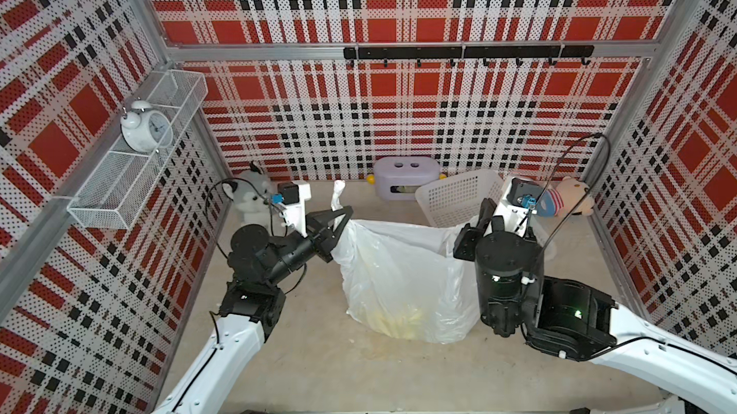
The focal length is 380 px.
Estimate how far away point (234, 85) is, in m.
1.00
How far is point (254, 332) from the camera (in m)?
0.54
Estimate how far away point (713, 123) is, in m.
0.79
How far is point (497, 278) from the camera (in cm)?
39.1
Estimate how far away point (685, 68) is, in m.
0.86
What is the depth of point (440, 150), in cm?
121.2
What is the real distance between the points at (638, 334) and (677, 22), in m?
0.81
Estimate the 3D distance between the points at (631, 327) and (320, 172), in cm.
102.8
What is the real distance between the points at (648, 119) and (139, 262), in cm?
129.7
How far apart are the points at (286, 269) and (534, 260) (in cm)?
40.9
